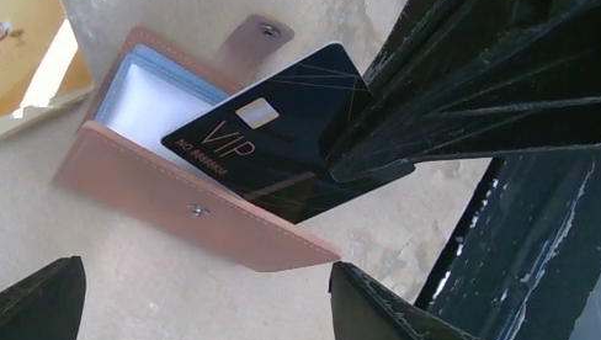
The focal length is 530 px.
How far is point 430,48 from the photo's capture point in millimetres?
134

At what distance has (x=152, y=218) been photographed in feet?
0.758

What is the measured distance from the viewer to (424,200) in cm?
32.0

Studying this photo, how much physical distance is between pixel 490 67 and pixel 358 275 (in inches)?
2.38

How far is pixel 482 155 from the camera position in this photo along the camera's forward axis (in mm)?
162

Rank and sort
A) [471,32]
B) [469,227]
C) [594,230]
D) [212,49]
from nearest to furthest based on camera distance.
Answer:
1. [471,32]
2. [212,49]
3. [469,227]
4. [594,230]

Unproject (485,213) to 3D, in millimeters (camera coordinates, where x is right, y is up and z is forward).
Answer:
(111, -27, 337)

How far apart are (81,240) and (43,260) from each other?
1.9cm

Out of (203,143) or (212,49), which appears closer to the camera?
(203,143)

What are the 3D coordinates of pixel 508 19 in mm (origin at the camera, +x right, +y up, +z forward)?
(43, 31, 117)

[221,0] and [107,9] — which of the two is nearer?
[107,9]

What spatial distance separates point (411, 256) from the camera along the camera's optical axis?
1.045ft

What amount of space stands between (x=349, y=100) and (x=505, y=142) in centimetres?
4.8

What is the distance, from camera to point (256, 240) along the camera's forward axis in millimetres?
214

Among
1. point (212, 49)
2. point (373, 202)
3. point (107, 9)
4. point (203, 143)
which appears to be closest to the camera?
point (203, 143)

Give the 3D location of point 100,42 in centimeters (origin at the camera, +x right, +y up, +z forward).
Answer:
(-9.1, 5.8, 23.2)

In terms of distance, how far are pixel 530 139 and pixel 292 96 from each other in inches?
2.74

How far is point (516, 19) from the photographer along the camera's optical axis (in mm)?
115

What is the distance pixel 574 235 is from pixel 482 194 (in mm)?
78

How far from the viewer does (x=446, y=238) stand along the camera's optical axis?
0.329 metres

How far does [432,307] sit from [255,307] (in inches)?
4.45

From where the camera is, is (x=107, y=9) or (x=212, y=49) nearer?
(x=107, y=9)

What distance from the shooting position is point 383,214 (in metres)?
0.308
